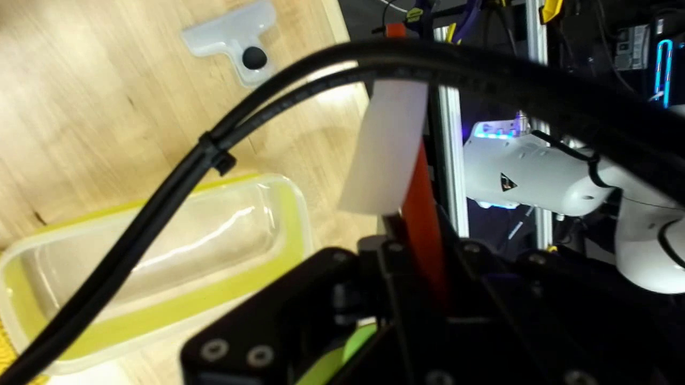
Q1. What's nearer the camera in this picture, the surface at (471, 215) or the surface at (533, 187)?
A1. the surface at (533, 187)

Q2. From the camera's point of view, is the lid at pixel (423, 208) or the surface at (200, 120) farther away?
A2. the surface at (200, 120)

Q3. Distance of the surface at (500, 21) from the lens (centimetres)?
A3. 79.6 centimeters

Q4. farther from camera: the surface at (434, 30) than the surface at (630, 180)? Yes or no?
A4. yes

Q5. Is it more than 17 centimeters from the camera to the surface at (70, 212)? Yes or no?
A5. yes

